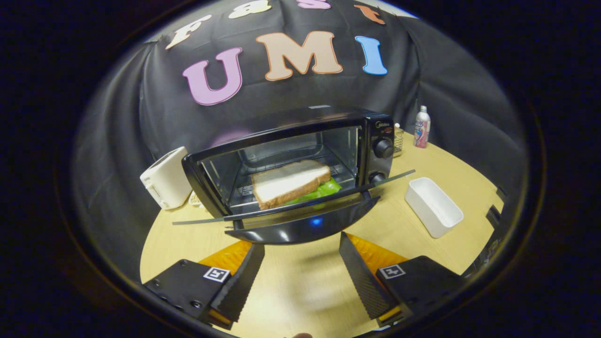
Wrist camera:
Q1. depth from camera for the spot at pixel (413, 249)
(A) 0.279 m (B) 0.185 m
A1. (B)

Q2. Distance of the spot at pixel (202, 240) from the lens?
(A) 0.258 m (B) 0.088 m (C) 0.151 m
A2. (A)

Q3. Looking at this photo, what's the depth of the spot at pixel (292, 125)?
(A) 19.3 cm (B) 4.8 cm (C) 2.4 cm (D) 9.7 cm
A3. (A)

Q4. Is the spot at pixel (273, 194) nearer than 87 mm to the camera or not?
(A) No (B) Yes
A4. (A)

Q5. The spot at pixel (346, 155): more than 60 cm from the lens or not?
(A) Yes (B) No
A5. (B)

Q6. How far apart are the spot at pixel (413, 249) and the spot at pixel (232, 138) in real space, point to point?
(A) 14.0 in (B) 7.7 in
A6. (A)

